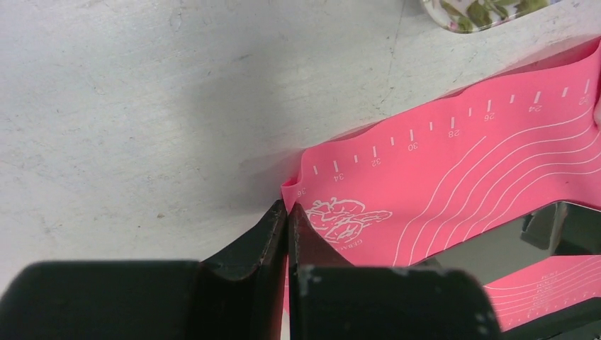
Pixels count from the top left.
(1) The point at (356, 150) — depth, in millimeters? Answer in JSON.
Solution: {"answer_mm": 139}
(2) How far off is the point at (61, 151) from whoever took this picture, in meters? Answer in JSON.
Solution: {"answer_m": 0.114}
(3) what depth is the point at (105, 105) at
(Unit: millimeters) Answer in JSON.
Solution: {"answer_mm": 108}
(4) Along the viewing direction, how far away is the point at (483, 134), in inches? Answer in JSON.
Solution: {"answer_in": 5.8}
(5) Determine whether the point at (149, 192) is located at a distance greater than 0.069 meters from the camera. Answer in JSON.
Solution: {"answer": true}
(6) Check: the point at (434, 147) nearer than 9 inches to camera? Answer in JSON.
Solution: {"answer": true}
